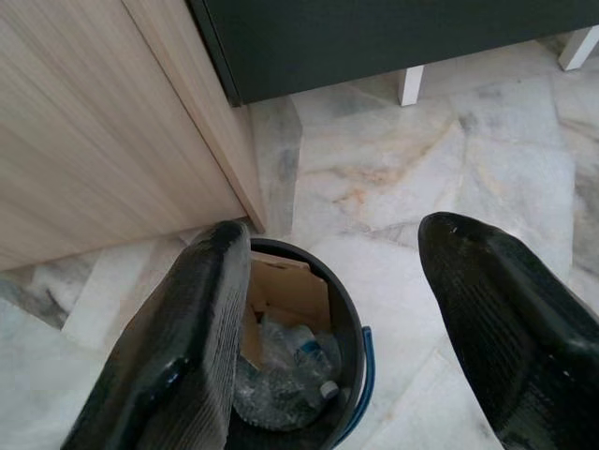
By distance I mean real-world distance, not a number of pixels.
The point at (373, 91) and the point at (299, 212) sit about 38.7 centimeters from each other.
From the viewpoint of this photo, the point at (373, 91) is 98.9 centimeters away.
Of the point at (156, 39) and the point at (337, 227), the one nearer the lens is the point at (156, 39).
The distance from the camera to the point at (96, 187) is 60.1 centimeters.
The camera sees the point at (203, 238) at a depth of 8.0 centimeters.
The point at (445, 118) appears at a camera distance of 92.8 centimeters.
